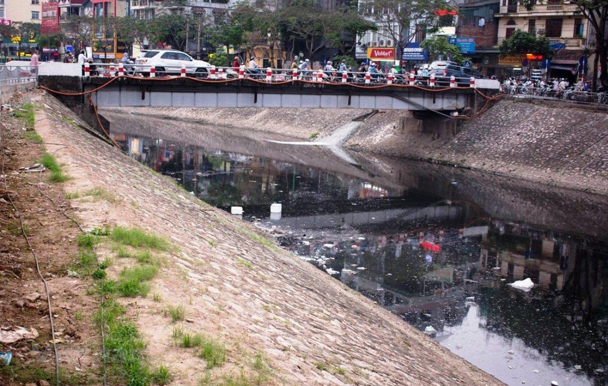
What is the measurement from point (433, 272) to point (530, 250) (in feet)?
19.9

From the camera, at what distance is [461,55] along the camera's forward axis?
227 feet

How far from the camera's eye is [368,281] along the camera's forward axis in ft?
72.1

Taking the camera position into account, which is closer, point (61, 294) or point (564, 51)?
point (61, 294)

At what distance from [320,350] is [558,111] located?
4182cm

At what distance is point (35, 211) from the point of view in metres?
13.8

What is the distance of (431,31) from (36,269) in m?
61.2

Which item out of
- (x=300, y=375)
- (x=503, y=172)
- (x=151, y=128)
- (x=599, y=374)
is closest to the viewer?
(x=300, y=375)

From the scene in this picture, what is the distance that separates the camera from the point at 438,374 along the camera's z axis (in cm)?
1330

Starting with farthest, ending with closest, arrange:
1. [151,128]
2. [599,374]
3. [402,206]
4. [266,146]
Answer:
[151,128] > [266,146] > [402,206] > [599,374]

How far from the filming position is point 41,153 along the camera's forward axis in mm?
19078

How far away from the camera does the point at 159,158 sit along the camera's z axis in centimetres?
4684

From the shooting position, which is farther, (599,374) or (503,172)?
(503,172)

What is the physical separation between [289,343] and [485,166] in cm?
3888

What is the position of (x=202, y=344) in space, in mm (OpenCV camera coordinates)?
(-1255, 1887, 8531)

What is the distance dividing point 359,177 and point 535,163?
11.3m

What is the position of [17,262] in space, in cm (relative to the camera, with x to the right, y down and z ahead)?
(-458, 111, 1101)

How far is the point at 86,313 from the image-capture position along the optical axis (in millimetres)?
9219

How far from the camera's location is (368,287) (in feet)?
70.4

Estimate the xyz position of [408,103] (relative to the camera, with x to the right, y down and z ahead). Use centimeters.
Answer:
(747, -640, 4903)

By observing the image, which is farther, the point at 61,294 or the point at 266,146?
the point at 266,146

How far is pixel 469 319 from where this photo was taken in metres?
19.4

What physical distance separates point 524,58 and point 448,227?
40.2 metres
